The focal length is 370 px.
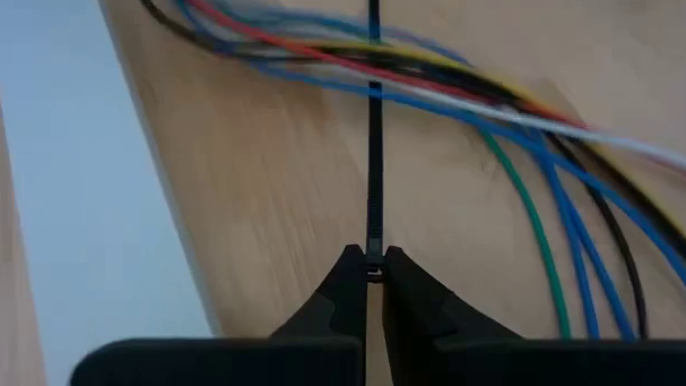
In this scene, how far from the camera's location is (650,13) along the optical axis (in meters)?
0.159

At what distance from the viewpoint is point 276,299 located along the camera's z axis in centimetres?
12.1

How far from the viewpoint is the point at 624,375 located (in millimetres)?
35

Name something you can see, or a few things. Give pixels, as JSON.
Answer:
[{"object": "coloured wires", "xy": [374, 88]}, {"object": "thin black zip tie", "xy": [374, 138]}]

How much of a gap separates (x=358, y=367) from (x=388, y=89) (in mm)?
129

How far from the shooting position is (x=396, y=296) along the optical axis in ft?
0.257

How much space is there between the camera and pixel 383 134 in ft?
0.472

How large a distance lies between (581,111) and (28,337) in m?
0.215

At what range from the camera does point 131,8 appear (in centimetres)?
17.8

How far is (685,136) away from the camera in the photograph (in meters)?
0.135

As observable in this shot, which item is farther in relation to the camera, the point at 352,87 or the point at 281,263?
the point at 352,87

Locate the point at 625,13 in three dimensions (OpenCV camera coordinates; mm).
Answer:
(123, -79, 159)

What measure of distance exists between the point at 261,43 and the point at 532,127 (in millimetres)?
115

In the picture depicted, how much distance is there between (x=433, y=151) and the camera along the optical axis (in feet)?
0.458

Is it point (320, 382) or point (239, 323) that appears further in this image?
point (239, 323)

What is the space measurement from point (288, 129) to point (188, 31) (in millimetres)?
71

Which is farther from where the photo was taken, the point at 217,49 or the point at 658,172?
the point at 217,49

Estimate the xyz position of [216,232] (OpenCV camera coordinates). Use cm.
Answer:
(-4.6, 1.4, 13.2)
